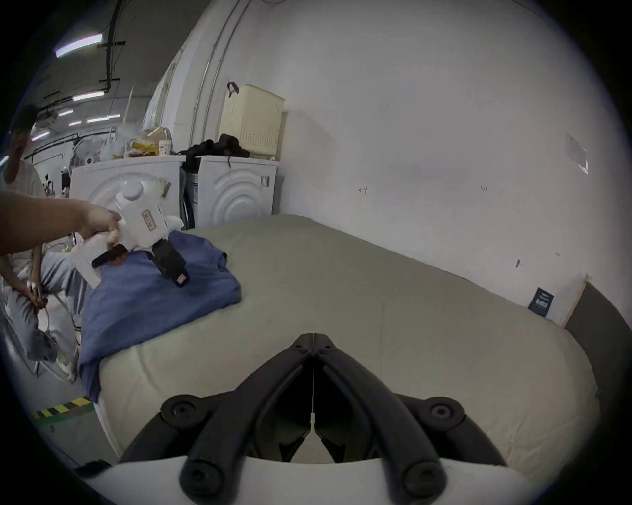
What is the depth value of the surface at (204, 158) (cm)?
74.0

Depth estimate for the surface at (478, 264), please. (in cm)
72.7

What's the distance to the surface at (325, 127) from the camera position (cm)?
104.1

camera to the surface at (172, 305) distance pls
(in cm)
30.7

